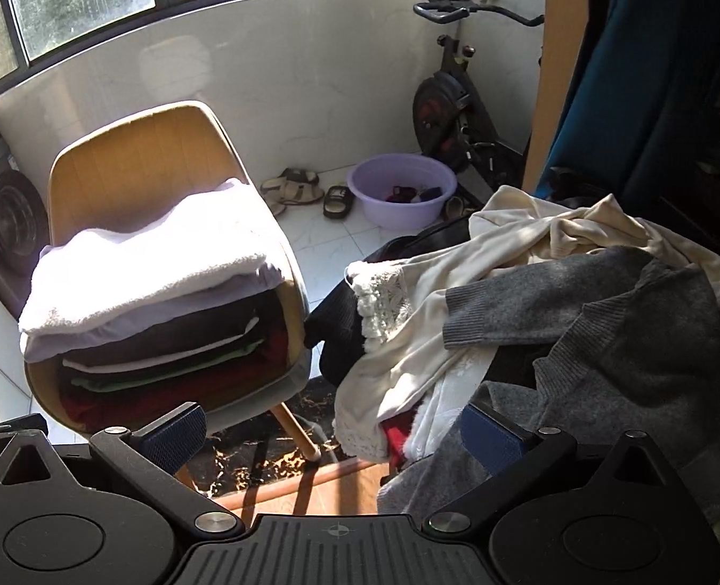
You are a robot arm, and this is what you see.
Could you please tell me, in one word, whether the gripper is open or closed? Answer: Open
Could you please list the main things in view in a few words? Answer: Chair, folded laundry, loose clothes, basin, sandals, exercise bike
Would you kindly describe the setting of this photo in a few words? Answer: A sunlit, tiled indoor area by a window
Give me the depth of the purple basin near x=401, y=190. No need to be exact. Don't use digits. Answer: one hundred seventy-seven centimetres
